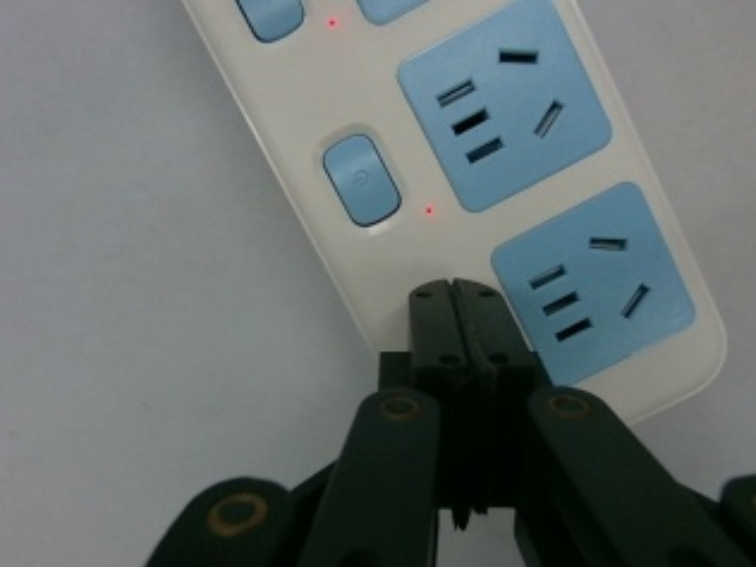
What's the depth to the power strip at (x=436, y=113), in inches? 4.2 inches, roughly.
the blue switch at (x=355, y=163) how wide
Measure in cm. It measures about 1.1 centimeters.
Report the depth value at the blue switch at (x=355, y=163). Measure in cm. Close to 10.8 centimeters.
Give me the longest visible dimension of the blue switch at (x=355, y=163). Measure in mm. Estimated 18 millimeters.
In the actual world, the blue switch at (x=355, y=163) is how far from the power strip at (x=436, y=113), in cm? About 2.0 centimeters, straight-line.
